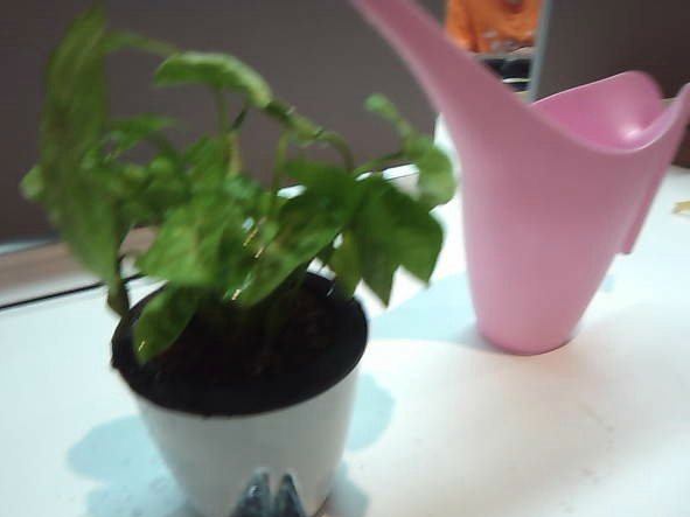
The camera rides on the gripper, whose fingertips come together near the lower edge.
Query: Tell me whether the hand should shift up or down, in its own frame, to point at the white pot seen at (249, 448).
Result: down
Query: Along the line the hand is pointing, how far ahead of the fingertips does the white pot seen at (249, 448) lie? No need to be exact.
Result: approximately 4 inches
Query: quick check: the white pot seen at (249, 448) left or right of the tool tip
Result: left
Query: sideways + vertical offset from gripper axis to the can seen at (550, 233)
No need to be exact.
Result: right 7 inches / down 3 inches
